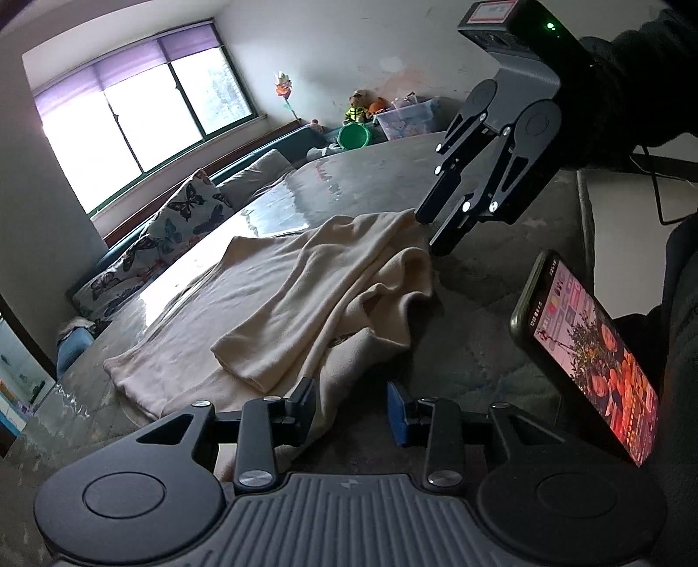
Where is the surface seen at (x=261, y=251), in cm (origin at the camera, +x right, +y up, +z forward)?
(-12.5, 7.9, 44.1)

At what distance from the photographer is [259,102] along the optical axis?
281.1 cm

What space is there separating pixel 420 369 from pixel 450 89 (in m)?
2.38

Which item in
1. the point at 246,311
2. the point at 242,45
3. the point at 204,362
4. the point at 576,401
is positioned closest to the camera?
the point at 576,401

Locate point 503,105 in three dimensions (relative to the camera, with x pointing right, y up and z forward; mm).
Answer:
(114, 151, 189)

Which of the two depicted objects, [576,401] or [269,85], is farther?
[269,85]

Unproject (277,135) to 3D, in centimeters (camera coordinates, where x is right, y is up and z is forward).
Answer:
(-67.5, 158.1, 263.9)

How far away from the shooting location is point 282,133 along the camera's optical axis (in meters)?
2.67

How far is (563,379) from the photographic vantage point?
0.13m

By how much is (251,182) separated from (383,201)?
6.324 feet

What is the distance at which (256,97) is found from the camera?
278.8cm

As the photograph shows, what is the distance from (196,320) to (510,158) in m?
0.35

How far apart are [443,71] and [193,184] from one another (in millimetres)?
1864

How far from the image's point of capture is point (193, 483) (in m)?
0.06

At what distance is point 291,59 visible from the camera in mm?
2265

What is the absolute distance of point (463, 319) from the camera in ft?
0.66

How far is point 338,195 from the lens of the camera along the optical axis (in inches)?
20.19

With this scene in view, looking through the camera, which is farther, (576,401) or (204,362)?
(204,362)

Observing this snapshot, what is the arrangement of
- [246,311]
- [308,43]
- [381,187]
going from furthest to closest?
1. [308,43]
2. [381,187]
3. [246,311]

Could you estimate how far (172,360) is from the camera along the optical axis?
303 mm

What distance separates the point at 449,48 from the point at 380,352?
7.736ft

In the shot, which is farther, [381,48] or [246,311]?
[381,48]

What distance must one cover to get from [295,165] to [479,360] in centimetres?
250.8
